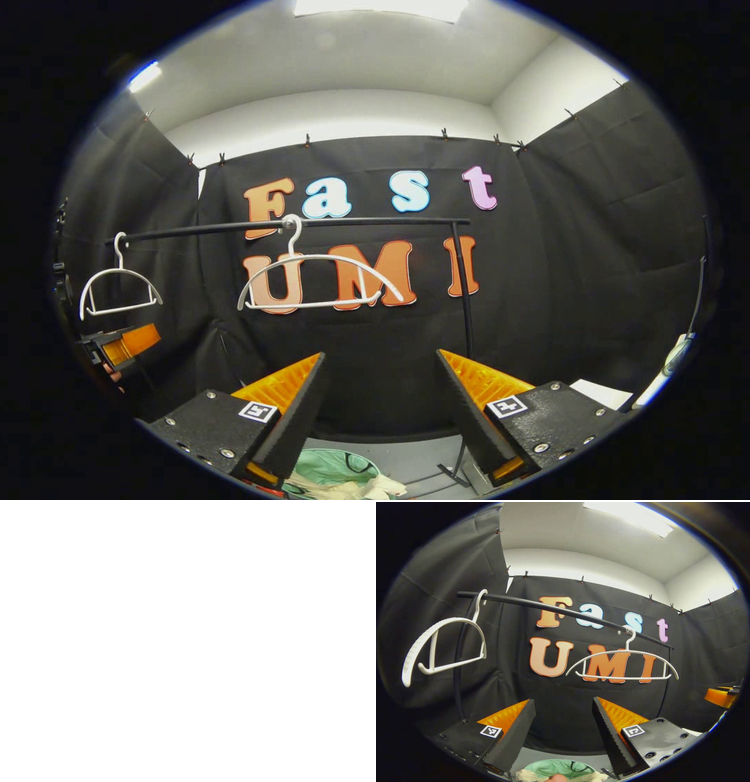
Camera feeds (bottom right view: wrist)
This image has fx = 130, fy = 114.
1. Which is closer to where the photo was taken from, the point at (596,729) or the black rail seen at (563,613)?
I'd say the black rail seen at (563,613).
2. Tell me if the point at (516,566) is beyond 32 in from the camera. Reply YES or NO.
YES
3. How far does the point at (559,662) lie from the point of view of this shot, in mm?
That's 857 mm.
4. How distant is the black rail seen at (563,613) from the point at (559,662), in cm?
That's roughly 62.0 cm.
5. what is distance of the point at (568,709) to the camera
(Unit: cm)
81.5 cm from the camera.
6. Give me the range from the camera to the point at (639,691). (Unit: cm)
About 76.5 cm.
